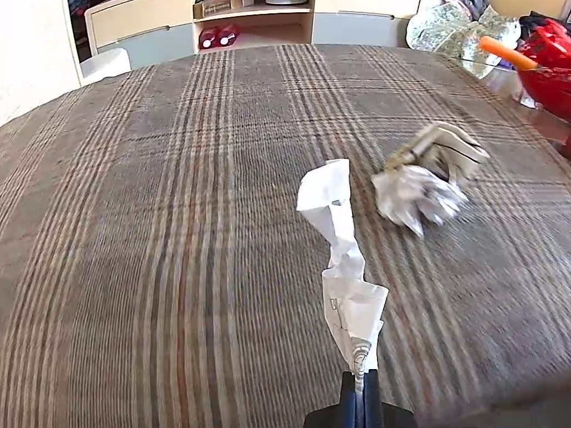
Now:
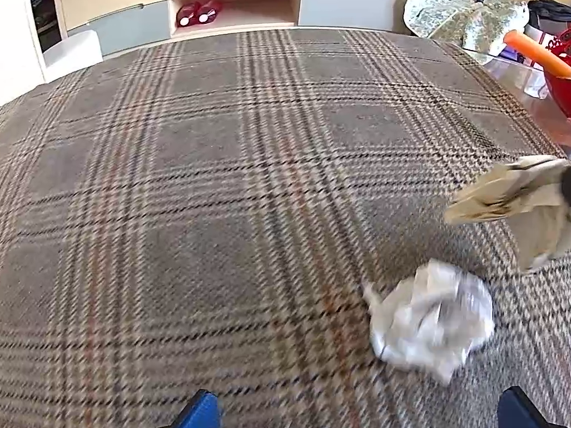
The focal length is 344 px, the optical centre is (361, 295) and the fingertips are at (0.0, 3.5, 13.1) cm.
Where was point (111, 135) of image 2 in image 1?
[193, 104]
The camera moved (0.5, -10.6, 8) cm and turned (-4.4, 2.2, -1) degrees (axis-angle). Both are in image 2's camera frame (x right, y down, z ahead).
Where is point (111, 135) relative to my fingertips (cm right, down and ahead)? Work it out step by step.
Match in image 1: (193, 104)
Lens distortion: too large to triangulate
Depth by eye ≈ 19.0 cm
Right of the camera ≈ -19.3 cm
Down from the camera ≈ -12.4 cm
Offset = (right, down, depth) − fingertips = (-19.3, -12.4, 19.0) − (0.0, 3.5, 13.1) = (-19.3, -15.9, 5.9) cm
Is that point where the fingertips would close? no
